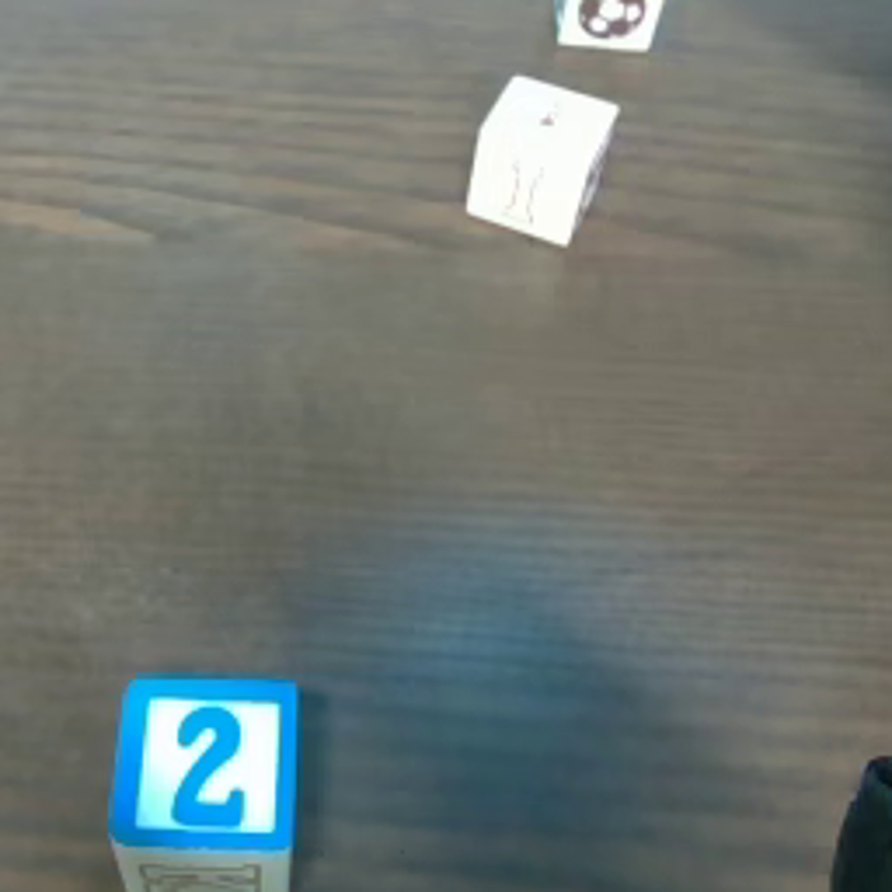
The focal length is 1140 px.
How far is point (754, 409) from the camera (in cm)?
27.9
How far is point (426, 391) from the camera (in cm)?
27.9
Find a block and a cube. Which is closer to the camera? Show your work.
Block: at (207, 726), depth ≈ 19.0 cm
Cube: at (608, 1), depth ≈ 36.1 cm
Compare the depths: 19.0 < 36.1
Closer: block
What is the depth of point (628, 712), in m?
0.228
